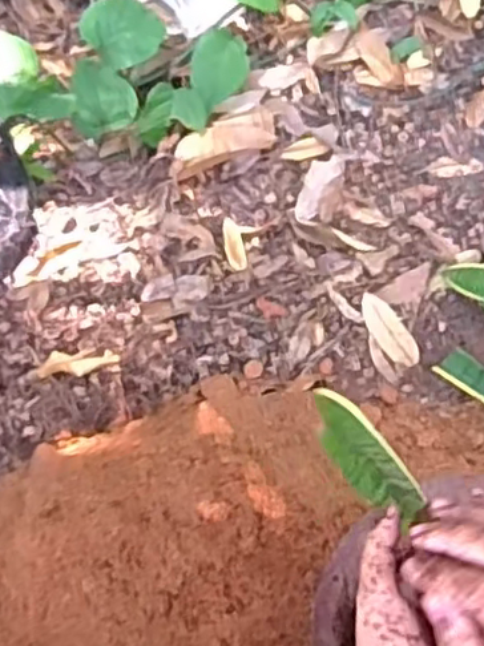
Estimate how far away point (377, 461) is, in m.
0.58
